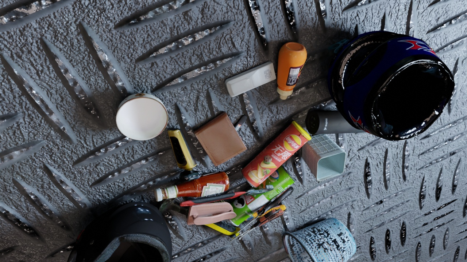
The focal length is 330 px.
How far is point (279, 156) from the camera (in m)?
0.923
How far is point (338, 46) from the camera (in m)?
0.842
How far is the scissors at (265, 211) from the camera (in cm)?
102.5
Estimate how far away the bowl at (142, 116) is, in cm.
76.5
